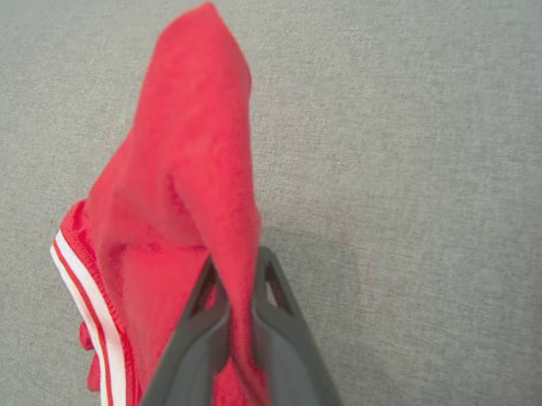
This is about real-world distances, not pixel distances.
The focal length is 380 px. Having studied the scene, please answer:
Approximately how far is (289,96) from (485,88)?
0.393 feet

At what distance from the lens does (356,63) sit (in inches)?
10.90

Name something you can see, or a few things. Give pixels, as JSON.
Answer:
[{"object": "garment", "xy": [195, 184]}]

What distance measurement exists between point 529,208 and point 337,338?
124 millimetres

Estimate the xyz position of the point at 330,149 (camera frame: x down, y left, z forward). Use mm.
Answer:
(-34, -38, 255)

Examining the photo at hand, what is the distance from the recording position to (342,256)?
0.752 feet

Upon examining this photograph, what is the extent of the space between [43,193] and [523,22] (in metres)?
0.371

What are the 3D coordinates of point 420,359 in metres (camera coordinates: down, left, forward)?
(0.082, -0.078, 0.203)

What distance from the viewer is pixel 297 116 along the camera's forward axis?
0.885ft

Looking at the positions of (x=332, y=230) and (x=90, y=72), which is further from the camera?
(x=90, y=72)

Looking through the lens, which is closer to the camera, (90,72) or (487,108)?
(487,108)

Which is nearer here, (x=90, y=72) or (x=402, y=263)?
(x=402, y=263)

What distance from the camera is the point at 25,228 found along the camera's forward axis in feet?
0.982

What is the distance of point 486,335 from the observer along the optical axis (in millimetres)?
200

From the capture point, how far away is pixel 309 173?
0.252m

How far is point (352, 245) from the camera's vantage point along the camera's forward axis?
23.0cm

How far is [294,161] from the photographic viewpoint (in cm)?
25.7

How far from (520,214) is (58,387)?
31.2 cm
